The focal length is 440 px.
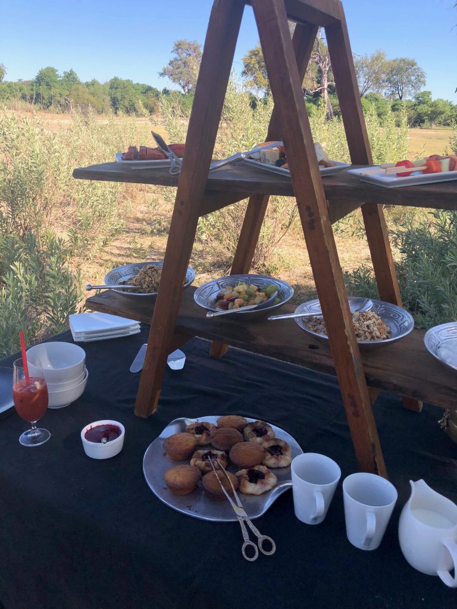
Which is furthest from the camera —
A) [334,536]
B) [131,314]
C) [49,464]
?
[131,314]

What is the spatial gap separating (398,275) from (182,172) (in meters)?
3.03

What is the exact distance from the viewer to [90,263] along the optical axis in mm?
4863

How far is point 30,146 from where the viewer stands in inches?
156

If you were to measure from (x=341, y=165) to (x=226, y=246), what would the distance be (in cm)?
375

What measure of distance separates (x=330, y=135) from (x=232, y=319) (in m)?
4.98

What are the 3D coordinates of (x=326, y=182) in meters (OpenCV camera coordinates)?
(0.21, -0.26, 0.94)

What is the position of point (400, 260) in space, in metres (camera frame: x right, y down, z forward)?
(1.80, -0.46, 4.57)

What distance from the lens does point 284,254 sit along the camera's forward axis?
5059 mm

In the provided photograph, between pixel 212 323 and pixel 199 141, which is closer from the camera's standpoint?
pixel 199 141

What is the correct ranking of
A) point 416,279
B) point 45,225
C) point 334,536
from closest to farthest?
point 334,536 < point 416,279 < point 45,225

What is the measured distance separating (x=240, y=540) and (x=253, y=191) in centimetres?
75

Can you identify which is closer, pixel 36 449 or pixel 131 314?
pixel 36 449

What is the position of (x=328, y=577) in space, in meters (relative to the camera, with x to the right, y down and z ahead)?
(0.19, 0.52, 0.83)

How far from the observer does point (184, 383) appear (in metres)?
1.51

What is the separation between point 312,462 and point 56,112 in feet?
21.6

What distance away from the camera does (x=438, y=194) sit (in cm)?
78

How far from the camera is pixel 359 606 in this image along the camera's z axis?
0.77 m

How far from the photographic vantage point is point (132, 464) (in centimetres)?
112

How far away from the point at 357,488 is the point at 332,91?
13169 millimetres

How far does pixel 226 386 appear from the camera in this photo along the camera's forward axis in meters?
1.50

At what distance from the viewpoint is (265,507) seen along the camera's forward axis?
0.95m

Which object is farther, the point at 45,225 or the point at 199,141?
the point at 45,225
